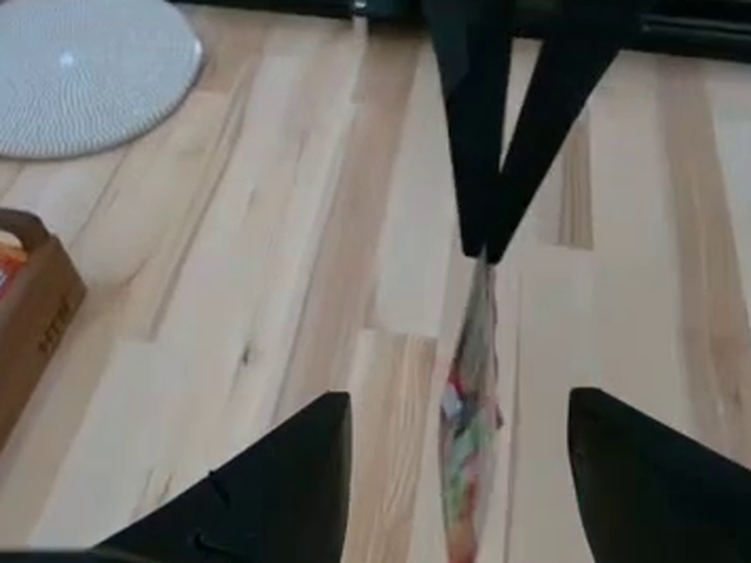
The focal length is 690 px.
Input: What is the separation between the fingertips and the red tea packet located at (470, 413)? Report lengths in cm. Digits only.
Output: 2.8
